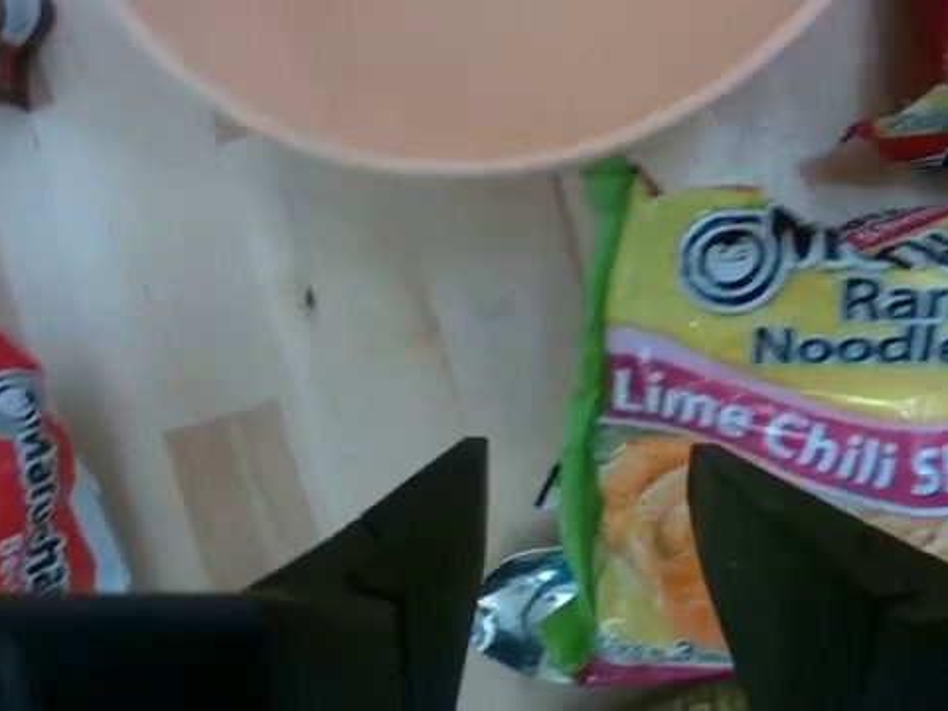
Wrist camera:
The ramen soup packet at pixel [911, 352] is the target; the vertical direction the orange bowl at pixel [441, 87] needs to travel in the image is down.
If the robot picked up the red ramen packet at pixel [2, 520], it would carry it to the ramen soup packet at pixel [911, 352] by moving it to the right in the frame.
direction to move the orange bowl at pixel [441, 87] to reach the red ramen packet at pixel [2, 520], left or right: left
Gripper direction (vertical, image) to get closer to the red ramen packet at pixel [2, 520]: down.
